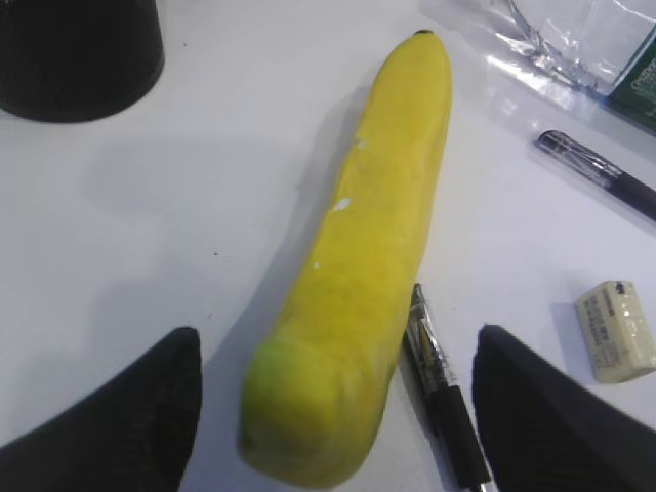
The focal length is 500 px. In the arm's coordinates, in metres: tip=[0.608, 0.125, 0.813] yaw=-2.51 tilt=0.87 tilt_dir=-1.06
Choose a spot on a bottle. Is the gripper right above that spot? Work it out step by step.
Bottle: pixel (596, 43)
Spot straight below the gripper: (337, 361)
Error right in the image ≈ 0.133 m
Error up in the image ≈ 0.168 m
Image right, in the arm's axes = (cos(yaw), sin(yaw)) = (cos(-2.51), sin(-2.51)) = (-0.807, -0.590)
Image up, in the arm's axes = (-sin(yaw), cos(yaw)) = (0.590, -0.807)
Move = error right × image right + error up × image up = 0.133 × (-0.807, -0.590) + 0.168 × (0.590, -0.807) = (-0.008, -0.214) m
Target = tip + move = (0.608, 0.125) + (-0.008, -0.214) = (0.600, -0.089) m
Distance to move = √((-0.008)² + (-0.214)²) = 0.214 m
Lined up (within 0.02 m)? 0.214 ≥ 0.02, so no
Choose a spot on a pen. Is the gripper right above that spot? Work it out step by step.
Pen: pixel (449, 419)
Spot straight below the gripper: (337, 361)
Error right in the image ≈ 0.044 m
Error up in the image ≈ -0.005 m
Image right, in the arm's axes = (cos(yaw), sin(yaw)) = (cos(-2.51), sin(-2.51)) = (-0.807, -0.590)
Image up, in the arm's axes = (-sin(yaw), cos(yaw)) = (0.590, -0.807)
Move = error right × image right + error up × image up = 0.044 × (-0.807, -0.590) + (-0.005) × (0.590, -0.807) = (-0.038, -0.022) m
Target = tip + move = (0.608, 0.125) + (-0.038, -0.022) = (0.570, 0.103) m
Distance to move = √((-0.038)² + (-0.022)²) = 0.044 m
Lined up (within 0.02 m)? 0.044 ≥ 0.02, so no
